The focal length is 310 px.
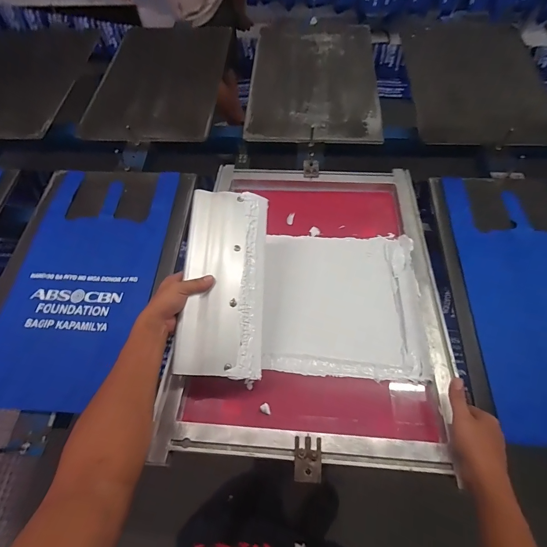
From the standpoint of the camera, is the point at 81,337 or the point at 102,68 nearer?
the point at 81,337

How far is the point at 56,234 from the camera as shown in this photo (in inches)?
30.90

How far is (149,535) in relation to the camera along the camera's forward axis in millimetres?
589

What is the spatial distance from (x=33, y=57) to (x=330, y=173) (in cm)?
116.5

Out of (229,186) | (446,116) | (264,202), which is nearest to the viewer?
(264,202)

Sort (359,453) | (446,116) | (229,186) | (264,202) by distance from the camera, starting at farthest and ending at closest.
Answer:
(446,116), (229,186), (264,202), (359,453)

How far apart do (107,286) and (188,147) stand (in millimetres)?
518

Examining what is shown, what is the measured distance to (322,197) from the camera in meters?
0.777

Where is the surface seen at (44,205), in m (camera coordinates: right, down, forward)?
(-0.603, -0.179, 0.826)

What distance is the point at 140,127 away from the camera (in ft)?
3.085

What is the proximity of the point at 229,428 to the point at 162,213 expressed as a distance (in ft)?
1.811

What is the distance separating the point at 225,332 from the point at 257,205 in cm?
24.8

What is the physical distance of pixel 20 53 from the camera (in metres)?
1.137

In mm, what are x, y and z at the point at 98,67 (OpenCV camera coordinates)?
(-618, -727, 1108)

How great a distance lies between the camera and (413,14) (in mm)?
1976

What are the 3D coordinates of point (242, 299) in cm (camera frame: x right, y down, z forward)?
(-5.2, 4.4, 53.4)

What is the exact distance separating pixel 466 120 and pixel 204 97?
31.38 inches

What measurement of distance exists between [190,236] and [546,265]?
0.748 m

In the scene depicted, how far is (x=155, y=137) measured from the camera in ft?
3.070

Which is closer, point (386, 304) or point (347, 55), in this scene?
point (386, 304)

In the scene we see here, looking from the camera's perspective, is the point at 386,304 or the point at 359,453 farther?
the point at 386,304

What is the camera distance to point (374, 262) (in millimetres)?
668

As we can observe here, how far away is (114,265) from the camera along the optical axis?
742mm
